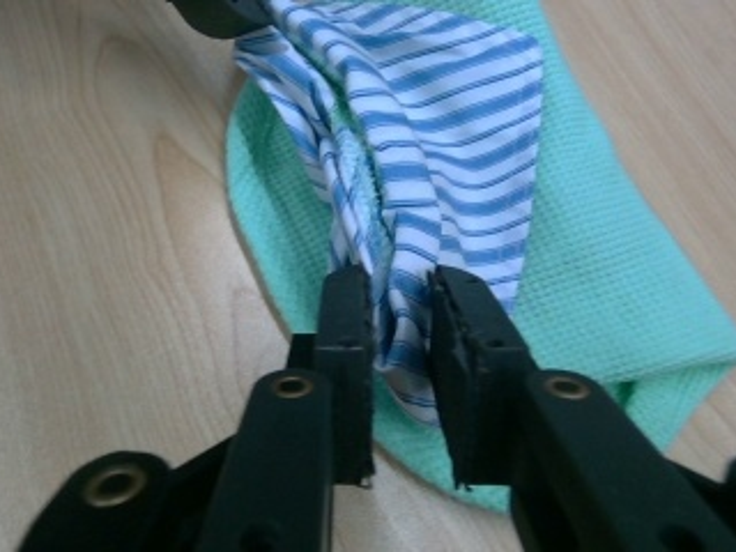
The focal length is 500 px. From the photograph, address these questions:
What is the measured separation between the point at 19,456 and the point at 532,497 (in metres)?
0.12

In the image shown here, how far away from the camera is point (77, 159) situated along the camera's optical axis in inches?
5.71

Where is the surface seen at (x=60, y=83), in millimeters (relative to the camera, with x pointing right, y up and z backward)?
(-96, 60, -153)

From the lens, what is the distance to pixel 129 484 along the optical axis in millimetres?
56

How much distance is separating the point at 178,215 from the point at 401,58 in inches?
3.31

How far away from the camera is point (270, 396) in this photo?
0.06 meters

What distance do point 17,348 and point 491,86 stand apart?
15.0cm

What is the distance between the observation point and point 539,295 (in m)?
0.14

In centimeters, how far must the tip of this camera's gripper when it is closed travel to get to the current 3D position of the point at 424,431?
3.8

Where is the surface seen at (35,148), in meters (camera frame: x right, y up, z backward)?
(-0.098, 0.038, -0.144)

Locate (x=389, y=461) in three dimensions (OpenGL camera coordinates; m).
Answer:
(0.006, -0.049, -0.132)

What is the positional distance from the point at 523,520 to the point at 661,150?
0.595 ft

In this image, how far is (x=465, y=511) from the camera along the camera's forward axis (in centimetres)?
13.2

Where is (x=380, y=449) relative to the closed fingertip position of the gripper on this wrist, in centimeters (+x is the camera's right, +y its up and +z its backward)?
(-0.3, -4.0, -2.0)

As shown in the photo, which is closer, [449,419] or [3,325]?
[449,419]

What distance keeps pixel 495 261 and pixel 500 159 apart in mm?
34

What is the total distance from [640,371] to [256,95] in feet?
0.47

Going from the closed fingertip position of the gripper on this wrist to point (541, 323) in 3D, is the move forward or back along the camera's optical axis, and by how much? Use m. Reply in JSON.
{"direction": "forward", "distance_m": 0.027}

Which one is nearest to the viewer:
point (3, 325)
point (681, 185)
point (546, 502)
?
point (546, 502)

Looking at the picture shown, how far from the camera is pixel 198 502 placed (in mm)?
60

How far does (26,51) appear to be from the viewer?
0.15m

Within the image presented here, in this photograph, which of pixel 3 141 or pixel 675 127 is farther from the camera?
pixel 675 127

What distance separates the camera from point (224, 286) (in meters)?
0.14

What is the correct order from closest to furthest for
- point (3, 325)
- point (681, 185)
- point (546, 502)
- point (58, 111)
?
point (546, 502) < point (3, 325) < point (58, 111) < point (681, 185)

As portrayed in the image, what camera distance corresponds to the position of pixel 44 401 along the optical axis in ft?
0.39

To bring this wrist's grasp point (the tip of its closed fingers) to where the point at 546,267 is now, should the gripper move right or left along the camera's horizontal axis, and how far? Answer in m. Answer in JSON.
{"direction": "right", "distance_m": 0.045}
